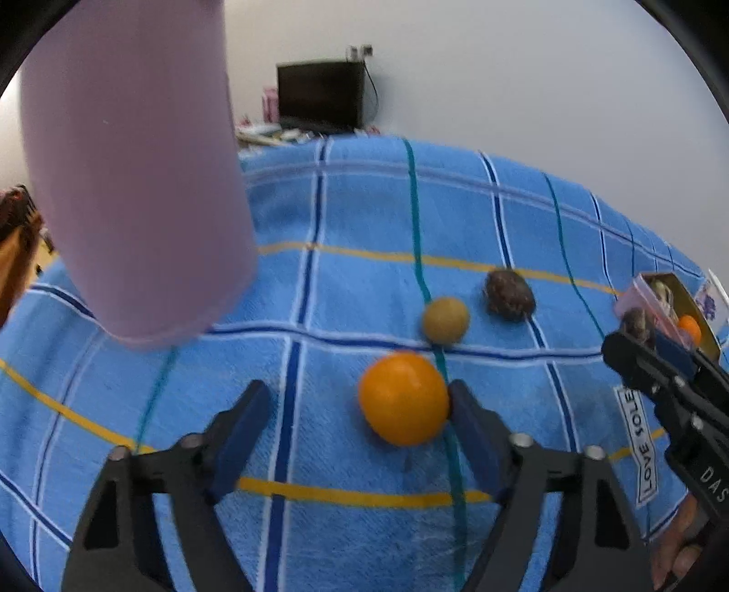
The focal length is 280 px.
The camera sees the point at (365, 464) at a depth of 4.2 inches.
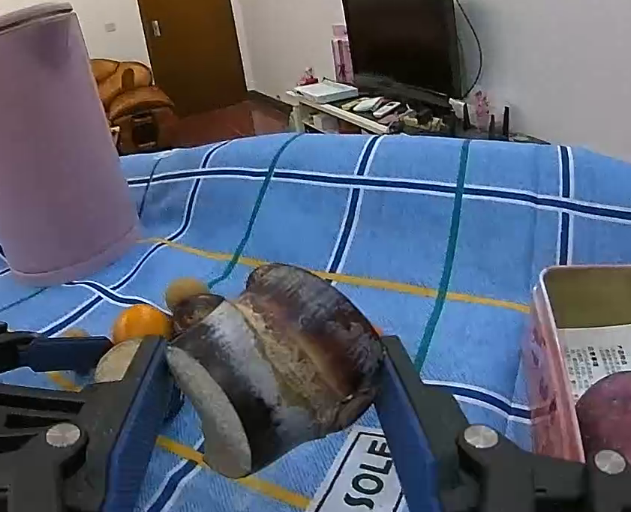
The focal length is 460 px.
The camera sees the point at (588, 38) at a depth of 44.1 inches.
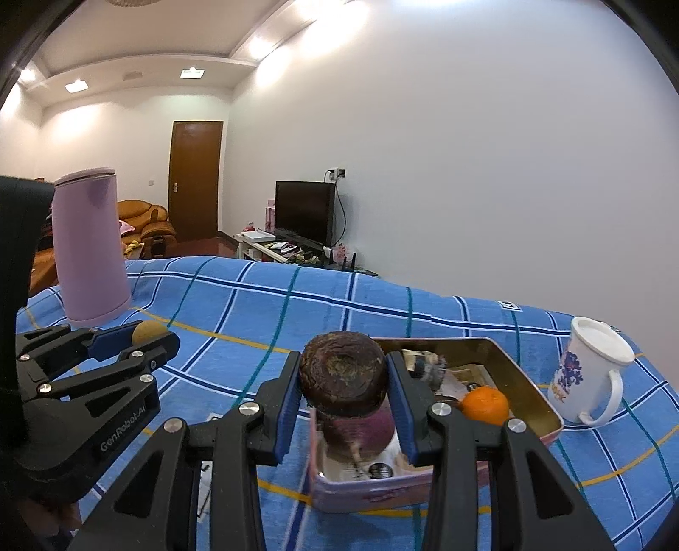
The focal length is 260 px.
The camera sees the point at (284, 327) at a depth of 12.3 inches.
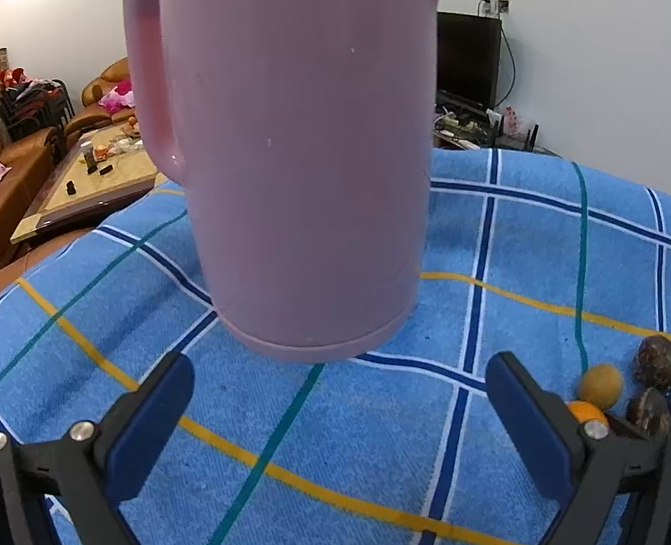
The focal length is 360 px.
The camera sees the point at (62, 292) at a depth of 7.2 inches.
